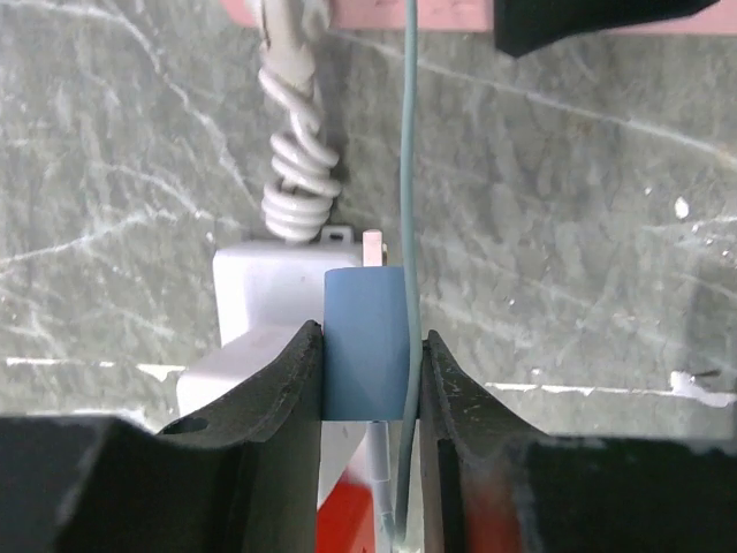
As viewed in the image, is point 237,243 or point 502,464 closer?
point 502,464

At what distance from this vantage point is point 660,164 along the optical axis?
0.652ft

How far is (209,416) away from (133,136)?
0.242 metres

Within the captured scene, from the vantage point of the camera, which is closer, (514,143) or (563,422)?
(514,143)

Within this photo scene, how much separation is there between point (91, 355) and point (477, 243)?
0.256 meters

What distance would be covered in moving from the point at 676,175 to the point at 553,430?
13.1 centimetres

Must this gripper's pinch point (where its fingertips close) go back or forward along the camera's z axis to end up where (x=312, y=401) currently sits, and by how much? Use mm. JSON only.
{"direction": "back", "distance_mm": 31}

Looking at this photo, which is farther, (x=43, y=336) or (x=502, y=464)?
(x=43, y=336)

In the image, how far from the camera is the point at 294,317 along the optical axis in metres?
0.238

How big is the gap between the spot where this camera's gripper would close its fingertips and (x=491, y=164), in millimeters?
112

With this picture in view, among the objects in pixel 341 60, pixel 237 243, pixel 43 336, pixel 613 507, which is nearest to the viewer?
pixel 613 507

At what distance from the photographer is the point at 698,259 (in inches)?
7.95

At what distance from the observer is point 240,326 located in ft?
0.816

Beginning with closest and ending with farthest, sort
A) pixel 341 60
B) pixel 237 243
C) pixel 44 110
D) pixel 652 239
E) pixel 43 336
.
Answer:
pixel 652 239 < pixel 341 60 < pixel 237 243 < pixel 44 110 < pixel 43 336

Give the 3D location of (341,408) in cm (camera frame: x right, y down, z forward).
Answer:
(-0.7, 3.4, 13.0)

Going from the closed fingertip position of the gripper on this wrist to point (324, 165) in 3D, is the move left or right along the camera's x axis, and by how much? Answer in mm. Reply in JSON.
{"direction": "left", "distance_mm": 24}

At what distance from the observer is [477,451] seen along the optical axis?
0.205 feet

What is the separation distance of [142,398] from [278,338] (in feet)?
0.499

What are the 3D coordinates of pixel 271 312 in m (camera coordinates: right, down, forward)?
(-0.046, 0.017, 0.242)

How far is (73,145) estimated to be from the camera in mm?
293

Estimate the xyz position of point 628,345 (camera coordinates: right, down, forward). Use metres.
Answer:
(0.119, 0.031, 0.219)

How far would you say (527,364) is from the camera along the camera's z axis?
236 millimetres

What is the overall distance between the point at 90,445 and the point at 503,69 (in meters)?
0.214

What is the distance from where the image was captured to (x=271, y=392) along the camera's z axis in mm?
96

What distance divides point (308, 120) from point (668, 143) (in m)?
0.150

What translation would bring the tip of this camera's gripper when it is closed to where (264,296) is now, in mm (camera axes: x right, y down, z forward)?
(-53, -9, 93)

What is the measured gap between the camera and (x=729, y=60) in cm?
18.3
